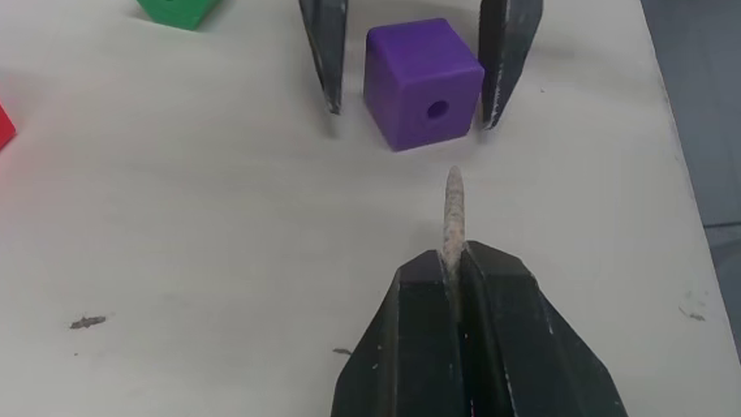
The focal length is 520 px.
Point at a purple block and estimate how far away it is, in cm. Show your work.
Location: (423, 74)
Edges: (415, 23), (432, 143)
Size in the image = √((432 − 415)² + (143 − 23)²) = 121 px
Real size ≈ 3.9 cm
Depth = focal length × real size ÷ size in the image = 520 × 3.9 ÷ 121 = 16.8 cm
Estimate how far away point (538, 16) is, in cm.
17.1
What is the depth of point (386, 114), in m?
0.168
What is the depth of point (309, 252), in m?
0.143
